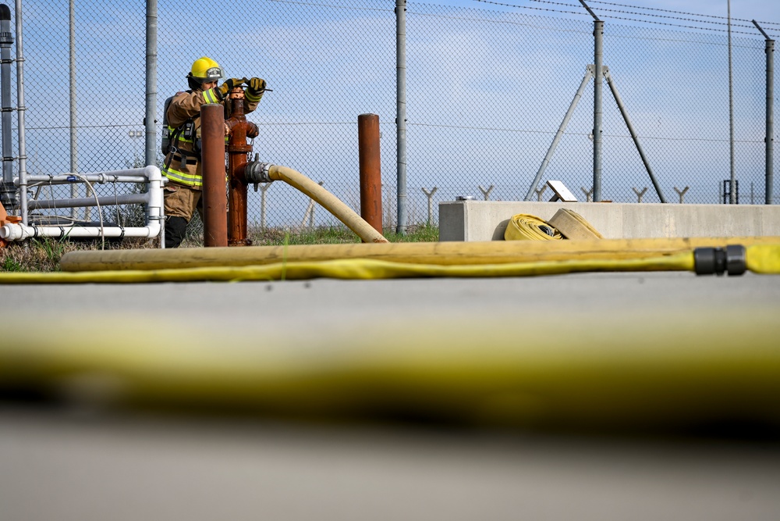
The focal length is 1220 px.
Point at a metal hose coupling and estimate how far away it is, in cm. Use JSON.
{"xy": [720, 260], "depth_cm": 486.0}
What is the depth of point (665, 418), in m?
4.637
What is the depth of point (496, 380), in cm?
466.1
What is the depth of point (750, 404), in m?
4.620
